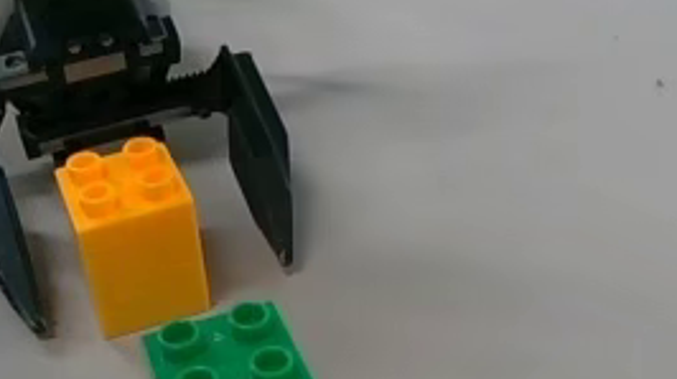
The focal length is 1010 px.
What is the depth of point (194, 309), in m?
0.272
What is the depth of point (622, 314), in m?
0.258
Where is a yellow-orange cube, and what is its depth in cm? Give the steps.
Pixel: (131, 204)
Endpoints: (80, 250), (195, 216)
Span in pixels = sqrt((195 - 80)**2 + (250 - 216)**2) = 120 px
Actual span ~ 3.0 cm
Depth = focal length * actual span / span in pixels = 1010 * 3.0 / 120 = 25.2 cm
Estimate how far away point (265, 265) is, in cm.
28.8
